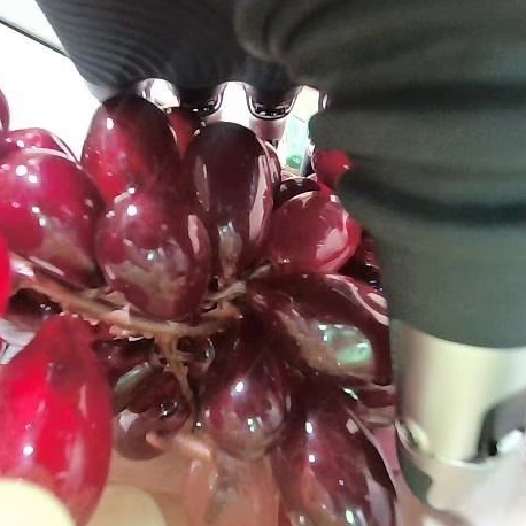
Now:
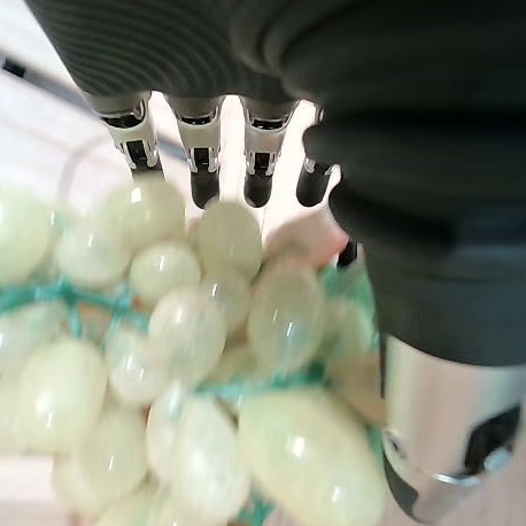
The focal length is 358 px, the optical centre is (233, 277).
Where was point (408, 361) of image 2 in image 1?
on the gripper
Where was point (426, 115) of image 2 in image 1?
on the gripper
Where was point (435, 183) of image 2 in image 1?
on the gripper
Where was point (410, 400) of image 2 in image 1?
moved
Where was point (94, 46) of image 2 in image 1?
on the gripper
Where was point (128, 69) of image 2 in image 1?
on the gripper
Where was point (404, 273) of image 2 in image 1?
on the gripper
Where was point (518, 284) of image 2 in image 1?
on the gripper
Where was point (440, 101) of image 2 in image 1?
on the gripper
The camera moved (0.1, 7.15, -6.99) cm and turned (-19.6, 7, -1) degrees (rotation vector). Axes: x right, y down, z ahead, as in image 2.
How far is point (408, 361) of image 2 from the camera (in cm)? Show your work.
Same point in image 1: it moves with the camera, so can't triangulate
Depth ≈ 6.7 cm
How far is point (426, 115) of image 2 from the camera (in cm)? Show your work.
Same point in image 1: it moves with the camera, so can't triangulate
Depth ≈ 4.6 cm
